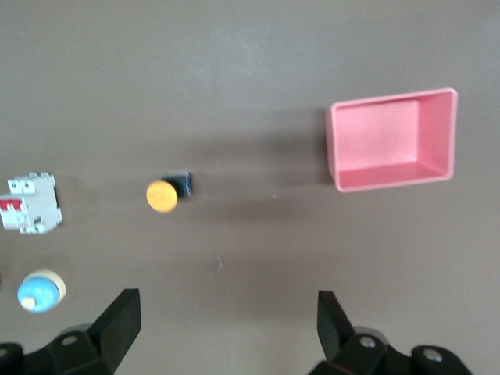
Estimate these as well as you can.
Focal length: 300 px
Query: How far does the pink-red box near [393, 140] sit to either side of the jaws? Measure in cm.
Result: Probably 21.5 centimeters right.
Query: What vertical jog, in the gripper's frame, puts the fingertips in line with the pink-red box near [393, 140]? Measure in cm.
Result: You'd move 9.7 centimeters up.
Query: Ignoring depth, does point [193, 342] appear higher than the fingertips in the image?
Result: No.
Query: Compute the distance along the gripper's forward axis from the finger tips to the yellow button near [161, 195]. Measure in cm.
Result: Around 21.8 centimeters forward.
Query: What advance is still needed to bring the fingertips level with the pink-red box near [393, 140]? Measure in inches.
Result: About 10.9 inches, forward only.
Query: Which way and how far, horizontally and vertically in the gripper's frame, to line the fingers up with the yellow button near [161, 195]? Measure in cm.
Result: Go 10.0 centimeters left and 2.6 centimeters up.
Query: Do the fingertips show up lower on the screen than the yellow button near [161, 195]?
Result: Yes.
